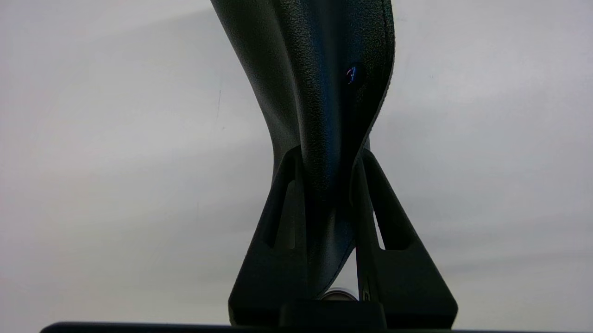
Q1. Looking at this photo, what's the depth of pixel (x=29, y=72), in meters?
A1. 0.248 meters

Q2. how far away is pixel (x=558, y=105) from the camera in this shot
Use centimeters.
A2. 20.6 centimeters

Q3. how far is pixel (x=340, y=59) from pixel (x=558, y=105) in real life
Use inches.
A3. 7.6 inches

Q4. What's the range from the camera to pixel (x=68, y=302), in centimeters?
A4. 25.9 centimeters

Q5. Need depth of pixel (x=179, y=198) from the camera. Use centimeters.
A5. 24.2 centimeters

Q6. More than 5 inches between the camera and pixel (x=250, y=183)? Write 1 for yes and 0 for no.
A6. 1

